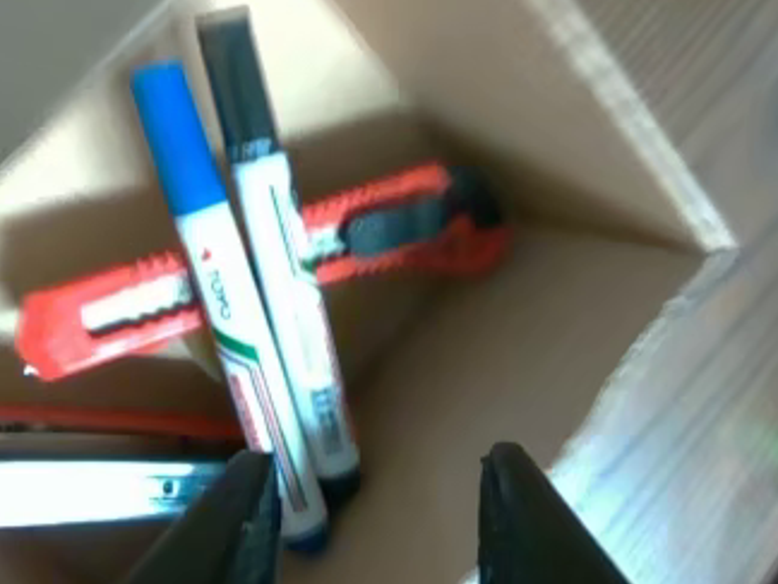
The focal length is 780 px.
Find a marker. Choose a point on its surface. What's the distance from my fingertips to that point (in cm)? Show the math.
Where the fingertips would meet: at (357, 491), depth: about 9.5 cm
Marker: at (164, 106), depth: about 19.3 cm
Ahead = object depth - fingertip depth = 19.3 - 9.5 = 9.8 cm
Right of the fingertips: about -4.9 cm
Down from the fingertips: about -6.0 cm
Straight-line distance = sqrt(ahead^2 + right^2 + down^2) = sqrt(9.8^2 + (-4.9)^2 + (-6.0)^2) = 12.5 cm
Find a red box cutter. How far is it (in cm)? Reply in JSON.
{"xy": [416, 222], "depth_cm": 23.7}
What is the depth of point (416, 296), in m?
0.272
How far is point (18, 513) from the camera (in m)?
0.203
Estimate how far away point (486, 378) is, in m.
0.221
